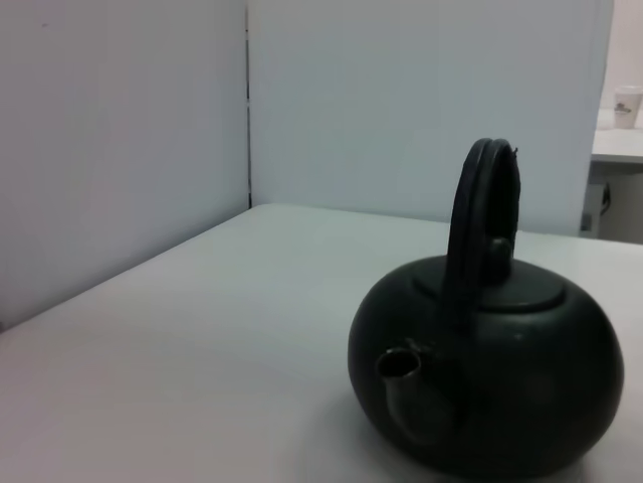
camera-nearest of the point at <471, 16> and the point at <186, 392> ... the point at <186, 392>
farther object (the point at <368, 345> | the point at <413, 67>) ... the point at <413, 67>
viewer distance to the point at <90, 289> ... 52.5 cm
